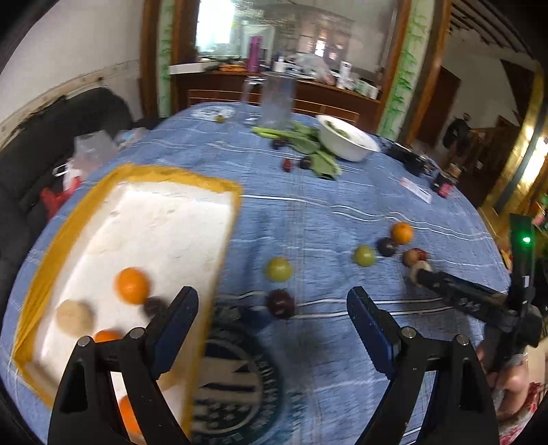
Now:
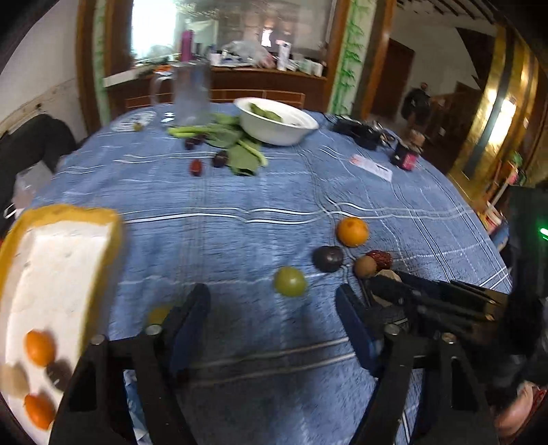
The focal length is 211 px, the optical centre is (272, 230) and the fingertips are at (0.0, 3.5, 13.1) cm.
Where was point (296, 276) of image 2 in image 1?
[368, 252]
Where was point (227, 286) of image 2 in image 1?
[322, 252]
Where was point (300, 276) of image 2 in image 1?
[371, 253]
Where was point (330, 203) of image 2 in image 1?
[386, 211]
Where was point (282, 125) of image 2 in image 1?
[353, 144]
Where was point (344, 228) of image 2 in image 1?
[397, 229]
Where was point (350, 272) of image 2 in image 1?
[400, 259]
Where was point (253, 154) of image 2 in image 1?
[329, 163]
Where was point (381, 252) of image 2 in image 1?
[421, 250]
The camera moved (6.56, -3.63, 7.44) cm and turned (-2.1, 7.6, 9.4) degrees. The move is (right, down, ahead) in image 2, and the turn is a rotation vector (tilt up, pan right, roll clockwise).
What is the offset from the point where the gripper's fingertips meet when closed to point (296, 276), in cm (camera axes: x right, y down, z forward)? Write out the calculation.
Same point in image 1: (368, 252)
Lens distortion: small
With the camera's turn undone = (368, 252) rotated by (2.1, -7.6, -9.4) degrees = (337, 230)
Shift in y = 230 - 276 = -46 px
Pixels from centre = 230 - 230 = 0 px
Depth = (focal length * move down - pixels from centre * move ahead) / shift = (211 * (-3.63) - 0 * 7.44) / (-46) = (-765.93 - 0) / (-46) = -765.93 / (-46) = 16.7 cm
Right of the camera = (x - centre x) * depth / focal length = (296 - 272) * 16.7 / 211 = 1.9 cm
Down from the camera = (y - centre y) * depth / focal length = (276 - 230) * 16.7 / 211 = 3.6 cm
From the fingertips = (right, down, depth) - fingertips = (1.9, 3.6, 16.7) - (0.0, 3.5, 13.1) = (1.9, 0.1, 3.6) cm
Between the fingers? no
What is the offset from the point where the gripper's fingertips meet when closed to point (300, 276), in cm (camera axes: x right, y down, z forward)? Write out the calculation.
Same point in image 1: (371, 253)
Lens distortion: small
With the camera's turn undone = (371, 253) rotated by (2.1, -7.6, -9.4) degrees = (340, 231)
Shift in y = 231 - 276 = -45 px
Pixels from centre = 231 - 230 = 1 px
Depth = (focal length * move down - pixels from centre * move ahead) / shift = (211 * (-3.63) - 1 * 7.44) / (-45) = (-765.93 - 7.44) / (-45) = -773.37 / (-45) = 17.2 cm
Right of the camera = (x - centre x) * depth / focal length = (300 - 272) * 17.2 / 211 = 2.3 cm
Down from the camera = (y - centre y) * depth / focal length = (276 - 230) * 17.2 / 211 = 3.7 cm
From the fingertips = (right, down, depth) - fingertips = (2.3, 3.7, 17.2) - (0.0, 3.5, 13.1) = (2.3, 0.2, 4.1) cm
Between the fingers? no
